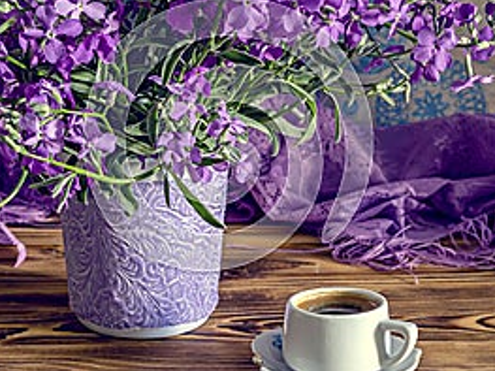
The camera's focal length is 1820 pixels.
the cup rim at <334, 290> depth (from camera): 1.3 m
